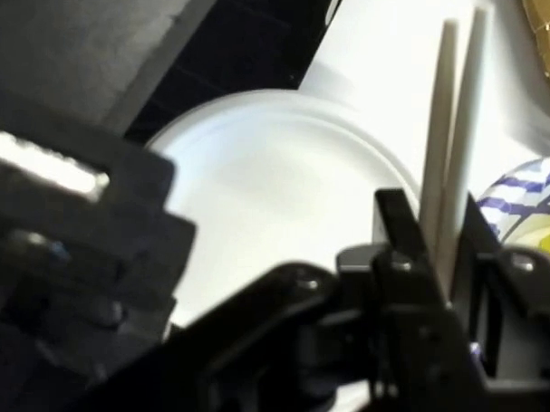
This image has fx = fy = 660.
(1) Say which is nearer to the lens: the black clamp at column 78, row 177 or the chopsticks at column 462, row 103.
Solution: black clamp
(2) Along the viewing direction, how far away is the flat white plate at column 269, row 185? I need it in meters.
Solution: 0.30
(3) is the point at column 100, row 360 behind the point at column 365, row 196 depth-wise
Return a boolean.
Solution: False
(4) Which is farther from the spot the photo was taken from, the point at column 131, row 56 or the point at column 117, row 222?
Solution: point at column 131, row 56
(5) Which would the camera see as farther away: the point at column 32, row 20 or the point at column 215, row 157?
Solution: point at column 215, row 157
(6) How far apart are the flat white plate at column 269, row 185 and the chopsticks at column 462, row 103 in real space, point to point? I need it in meters.
Solution: 0.16
(7) the depth at the point at column 389, row 160? I need it in meters.
Solution: 0.30
(8) Please give distance of the point at column 32, row 20 from the black clamp at column 78, row 177. I need it in meters.
Solution: 0.08
